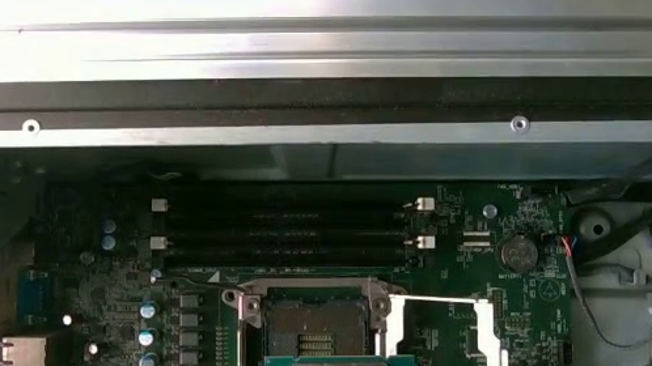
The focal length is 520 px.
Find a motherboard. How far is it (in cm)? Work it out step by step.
Pixel: (172, 285)
Opposite edges: (17, 327), (569, 334)
Apparent span = √((569 − 17)² + (334 − 327)²) = 552 px
True span ≈ 30.5 cm
Distance from the camera = focal length × true span / apparent span = 520 × 30.5 / 552 = 28.7 cm
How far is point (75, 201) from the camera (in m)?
0.295
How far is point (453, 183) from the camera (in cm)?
29.4
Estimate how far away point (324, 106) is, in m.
0.145
